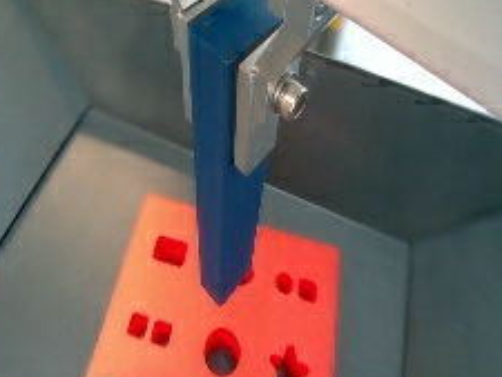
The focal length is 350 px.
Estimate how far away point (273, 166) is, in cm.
47.3
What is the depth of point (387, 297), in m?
0.424
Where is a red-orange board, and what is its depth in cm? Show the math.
Location: (286, 313)
Endpoints: (98, 337), (332, 348)
Size in pixels = √((332 − 98)² + (348 − 337)²) = 234 px
True size ≈ 23.4 cm
Depth = focal length × true size / size in pixels = 350 × 23.4 / 234 = 35.0 cm
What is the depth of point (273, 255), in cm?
39.2
